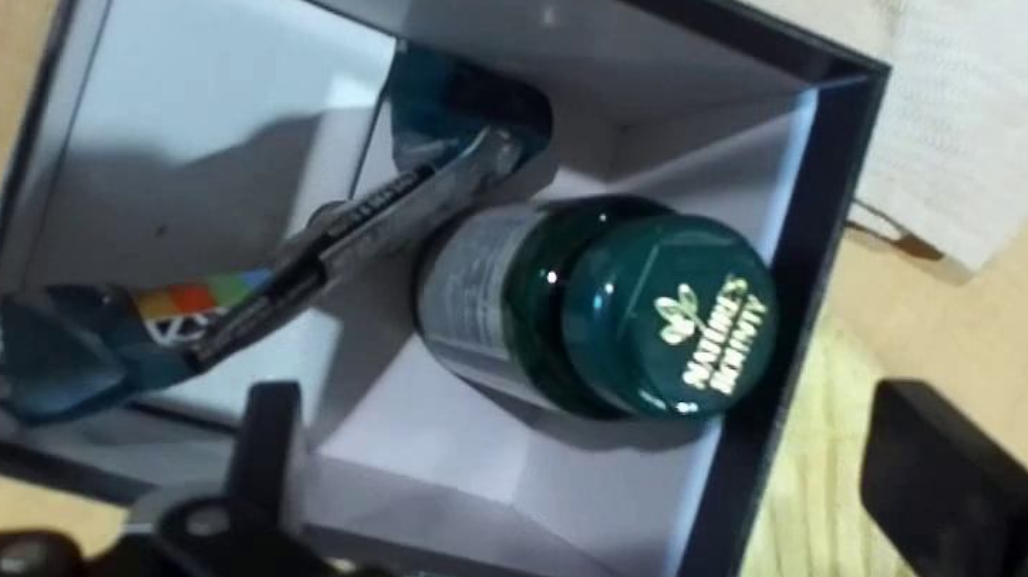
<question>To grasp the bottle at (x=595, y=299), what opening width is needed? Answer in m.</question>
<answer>The estimated width of the bottle at (x=595, y=299) is 0.046 m.</answer>
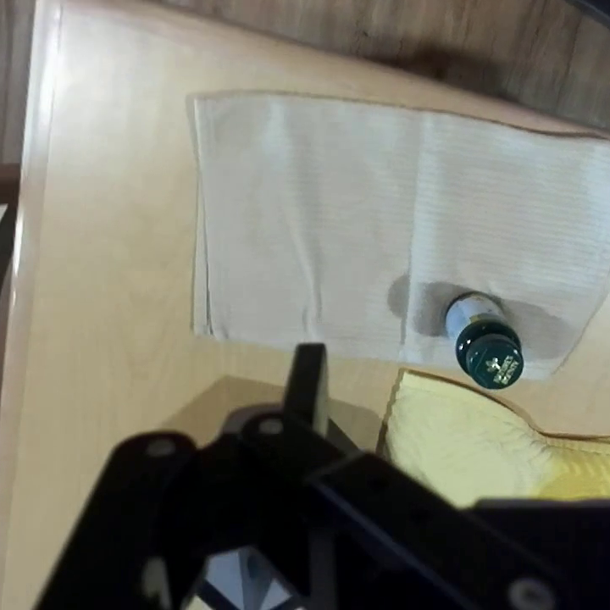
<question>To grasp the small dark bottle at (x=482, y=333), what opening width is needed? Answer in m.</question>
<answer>The estimated width of the small dark bottle at (x=482, y=333) is 0.047 m.</answer>
